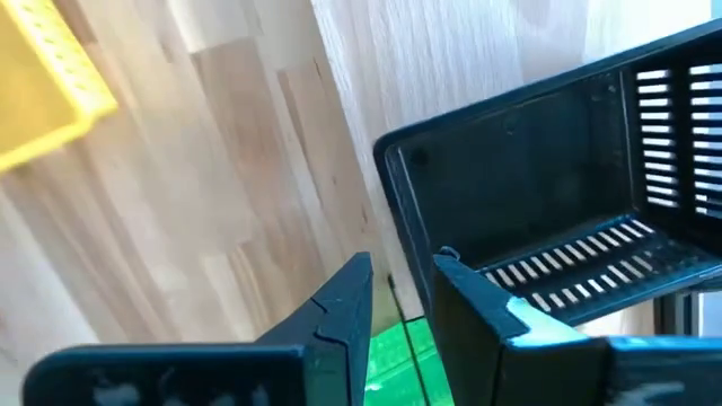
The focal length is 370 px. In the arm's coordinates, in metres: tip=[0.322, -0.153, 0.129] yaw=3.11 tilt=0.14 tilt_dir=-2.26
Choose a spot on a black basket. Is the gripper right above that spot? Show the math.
Black basket: pixel (530, 169)
Where the gripper would land: (370, 196)
Gap right in the image ≈ 0.090 m
Gap up in the image ≈ 0.015 m
Image right, in the arm's axes = (cos(yaw), sin(yaw)) = (cos(3.11), sin(3.11)) = (-1.000, 0.032)
Image up, in the arm's axes = (-sin(yaw), cos(yaw)) = (-0.032, -1.000)
Move = gap right × image right + gap up × image up = 0.090 × (-1.000, 0.032) + 0.015 × (-0.032, -1.000) = (-0.090, -0.012) m
Goal = tip + move = (0.322, -0.153) + (-0.090, -0.012) = (0.232, -0.165) m
Length of the move = √((-0.090)² + (-0.012)²) = 0.091 m
Lined up (within 0.02 m)? 0.091 ≥ 0.02, so no
